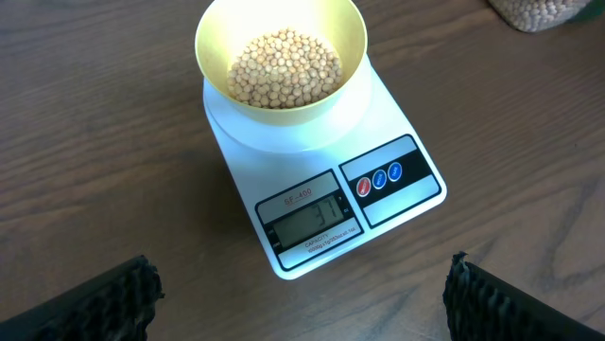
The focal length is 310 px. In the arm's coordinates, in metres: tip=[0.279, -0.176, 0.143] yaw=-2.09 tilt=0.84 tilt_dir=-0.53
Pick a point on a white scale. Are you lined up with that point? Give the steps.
White scale: pixel (337, 176)
Where the gripper would land, going straight down: (302, 288)
Error right in the picture: about 0.027 m
Error up in the picture: about 0.082 m
Picture right, in the arm's axes = (cos(yaw), sin(yaw)) = (cos(-2.09), sin(-2.09)) = (-0.496, -0.868)
Picture up, in the arm's axes = (-sin(yaw), cos(yaw)) = (0.868, -0.496)
Move = error right * picture right + error up * picture up = 0.027 * (-0.496, -0.868) + 0.082 * (0.868, -0.496) = (0.058, -0.064) m
Target = tip + move = (0.279, -0.176) + (0.058, -0.064) = (0.337, -0.240) m
Distance to move = sqrt(0.058^2 + (-0.064)^2) = 0.086 m
Lined up (within 0.02 m)? 0.086 >= 0.02, so no
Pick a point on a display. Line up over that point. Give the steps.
Display: pixel (319, 214)
Where the gripper would land, going straight down: (302, 288)
Error right in the picture: about 0.014 m
Error up in the picture: about 0.053 m
Picture right, in the arm's axes = (cos(yaw), sin(yaw)) = (cos(-2.09), sin(-2.09)) = (-0.496, -0.868)
Picture up, in the arm's axes = (-sin(yaw), cos(yaw)) = (0.868, -0.496)
Move = error right * picture right + error up * picture up = 0.014 * (-0.496, -0.868) + 0.053 * (0.868, -0.496) = (0.039, -0.038) m
Target = tip + move = (0.279, -0.176) + (0.039, -0.038) = (0.318, -0.214) m
Distance to move = sqrt(0.039^2 + (-0.038)^2) = 0.054 m
Lined up before moving (within 0.02 m)? 0.054 >= 0.02, so no
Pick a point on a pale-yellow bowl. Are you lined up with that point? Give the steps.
Pale-yellow bowl: pixel (236, 20)
Where the gripper would land, going straight down: (302, 288)
Error right in the picture: about -0.052 m
Error up in the picture: about 0.192 m
Picture right, in the arm's axes = (cos(yaw), sin(yaw)) = (cos(-2.09), sin(-2.09)) = (-0.496, -0.868)
Picture up, in the arm's axes = (-sin(yaw), cos(yaw)) = (0.868, -0.496)
Move = error right * picture right + error up * picture up = -0.052 * (-0.496, -0.868) + 0.192 * (0.868, -0.496) = (0.192, -0.050) m
Target = tip + move = (0.279, -0.176) + (0.192, -0.050) = (0.471, -0.226) m
Distance to move = sqrt(0.192^2 + (-0.050)^2) = 0.198 m
Lined up (within 0.02 m)? 0.198 >= 0.02, so no
